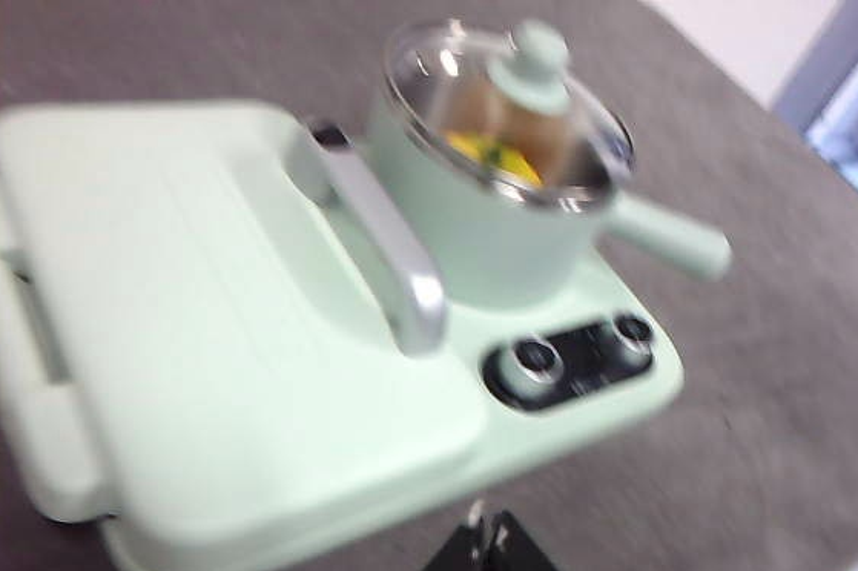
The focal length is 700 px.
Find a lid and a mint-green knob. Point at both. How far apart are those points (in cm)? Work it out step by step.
Lid: pixel (485, 99), depth ~ 40.3 cm
Mint-green knob: pixel (530, 75), depth ~ 38.1 cm
Offset in the image plane ~ 2.5 cm
Depth offset = 40.3 - 38.1 = 2.2 cm
Straight-line distance = sqrt(offset in the image plane**2 + depth offset**2) = sqrt(2.5**2 + 2.2**2) = 3.3 cm
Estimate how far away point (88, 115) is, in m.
0.366
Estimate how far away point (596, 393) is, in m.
0.415
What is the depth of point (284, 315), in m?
0.327
